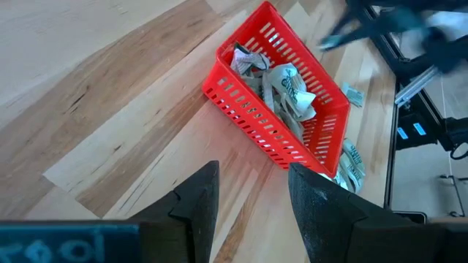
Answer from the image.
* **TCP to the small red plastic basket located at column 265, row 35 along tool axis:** 18.5 cm
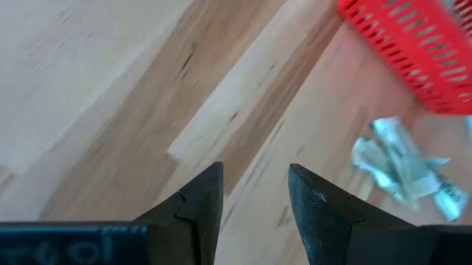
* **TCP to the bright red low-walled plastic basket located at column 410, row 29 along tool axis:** 7.7 cm
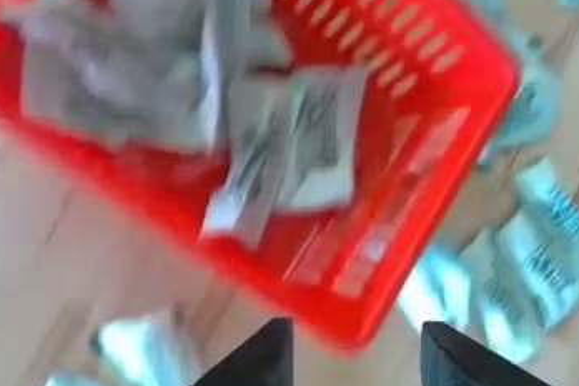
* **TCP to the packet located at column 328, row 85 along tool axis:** 12.6 cm
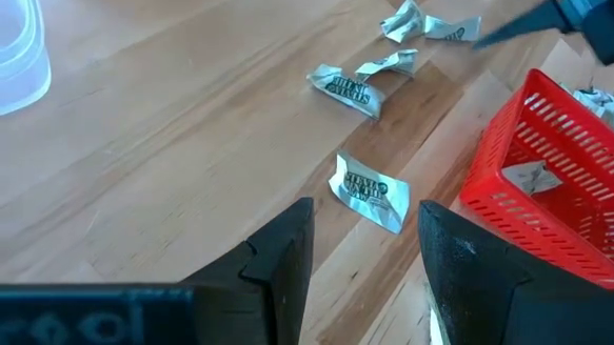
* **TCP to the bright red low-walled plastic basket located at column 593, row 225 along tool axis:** 15.2 cm
